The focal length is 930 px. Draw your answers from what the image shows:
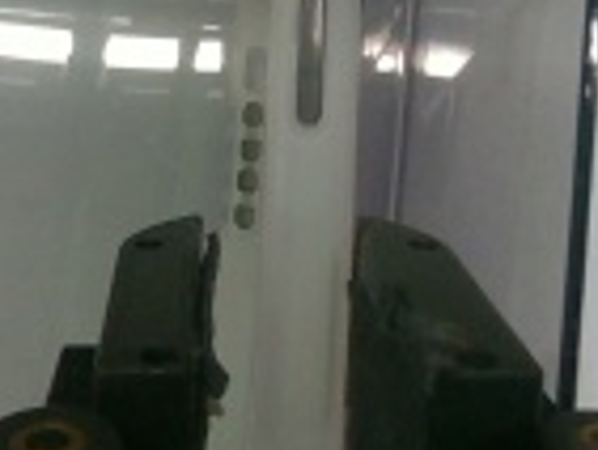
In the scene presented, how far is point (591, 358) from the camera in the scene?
18.5cm

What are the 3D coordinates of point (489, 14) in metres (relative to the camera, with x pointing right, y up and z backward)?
(0.037, 0.042, -0.190)

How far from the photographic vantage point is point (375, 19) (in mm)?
190

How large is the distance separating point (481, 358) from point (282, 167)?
2.3 cm

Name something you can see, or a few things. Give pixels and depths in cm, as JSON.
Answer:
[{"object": "slim white phone", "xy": [286, 252], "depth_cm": 8.3}]

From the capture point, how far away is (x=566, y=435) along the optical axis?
75mm

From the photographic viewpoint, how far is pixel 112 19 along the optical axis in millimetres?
186

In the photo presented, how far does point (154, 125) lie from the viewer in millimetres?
184

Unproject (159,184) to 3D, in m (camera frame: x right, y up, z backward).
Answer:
(-0.028, 0.008, -0.183)

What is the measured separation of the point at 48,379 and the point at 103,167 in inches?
1.72

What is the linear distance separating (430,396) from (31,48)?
0.448 ft

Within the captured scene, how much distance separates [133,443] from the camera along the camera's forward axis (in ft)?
0.244

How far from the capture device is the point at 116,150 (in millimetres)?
183

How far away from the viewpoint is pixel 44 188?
7.13 inches
